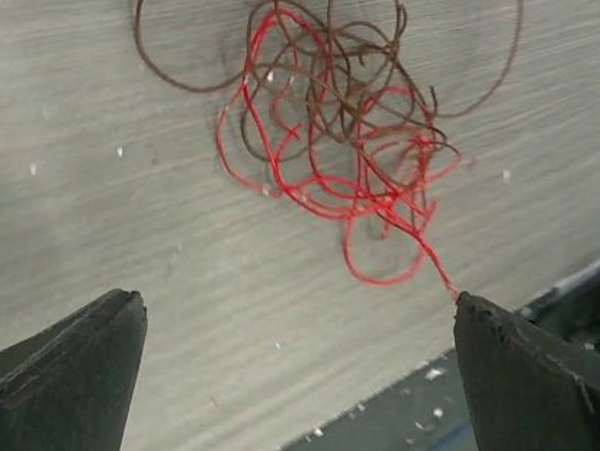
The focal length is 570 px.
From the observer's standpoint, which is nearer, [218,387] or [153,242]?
[153,242]

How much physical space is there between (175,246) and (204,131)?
0.175ft

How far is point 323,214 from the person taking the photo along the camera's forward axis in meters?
0.295

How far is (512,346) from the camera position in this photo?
0.350 ft

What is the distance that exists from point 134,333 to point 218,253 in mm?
131

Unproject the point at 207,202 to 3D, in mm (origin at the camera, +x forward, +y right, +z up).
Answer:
(264, -43, 10)

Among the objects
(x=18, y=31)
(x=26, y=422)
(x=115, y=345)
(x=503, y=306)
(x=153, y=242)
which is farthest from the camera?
(x=503, y=306)

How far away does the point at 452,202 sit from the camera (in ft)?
1.150

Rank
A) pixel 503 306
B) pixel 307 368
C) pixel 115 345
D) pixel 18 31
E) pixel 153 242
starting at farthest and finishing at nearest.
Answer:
pixel 503 306 > pixel 307 368 > pixel 153 242 > pixel 18 31 > pixel 115 345

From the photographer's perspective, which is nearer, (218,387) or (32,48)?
(32,48)

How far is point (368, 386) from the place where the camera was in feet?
1.084

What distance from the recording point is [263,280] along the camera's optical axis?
285 mm

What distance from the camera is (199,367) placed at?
27.2 cm

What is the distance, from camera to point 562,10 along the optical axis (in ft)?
1.265

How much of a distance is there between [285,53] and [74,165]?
111mm

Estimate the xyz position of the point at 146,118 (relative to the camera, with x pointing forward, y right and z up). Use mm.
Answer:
(245, -65, 45)

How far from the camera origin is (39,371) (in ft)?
0.301

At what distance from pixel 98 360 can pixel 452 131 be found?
27.7 cm

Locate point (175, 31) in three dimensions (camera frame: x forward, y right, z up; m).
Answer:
(0.247, -0.054, 0.083)

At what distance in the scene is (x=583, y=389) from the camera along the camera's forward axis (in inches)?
3.21

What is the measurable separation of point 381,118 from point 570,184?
0.612 ft

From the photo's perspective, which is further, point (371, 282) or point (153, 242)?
point (371, 282)

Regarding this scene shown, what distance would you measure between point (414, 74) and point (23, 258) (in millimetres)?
221
